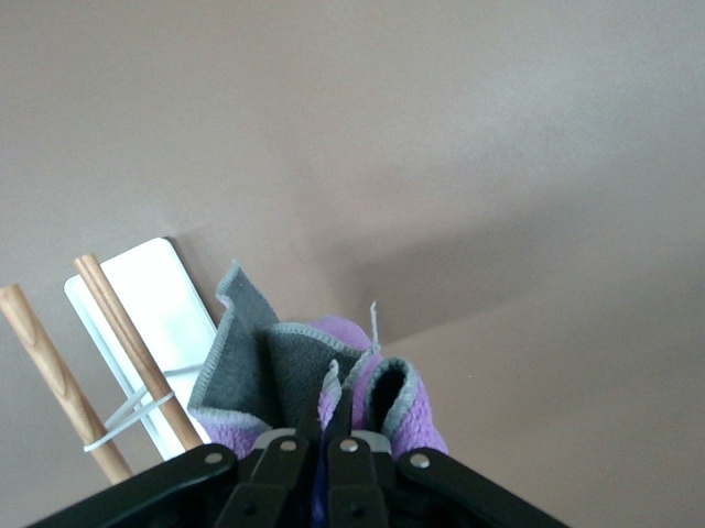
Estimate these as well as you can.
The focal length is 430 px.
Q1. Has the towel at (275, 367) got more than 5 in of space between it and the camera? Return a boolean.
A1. True

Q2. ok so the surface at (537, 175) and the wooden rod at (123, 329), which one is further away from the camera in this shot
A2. The surface at (537, 175).

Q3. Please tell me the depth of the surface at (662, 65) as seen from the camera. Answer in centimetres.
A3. 42.2 cm.

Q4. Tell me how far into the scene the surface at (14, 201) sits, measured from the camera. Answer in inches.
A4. 15.3 in.

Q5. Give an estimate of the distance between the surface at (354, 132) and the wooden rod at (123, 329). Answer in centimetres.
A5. 26.0 cm.

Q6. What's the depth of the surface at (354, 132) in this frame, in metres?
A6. 0.405 m.

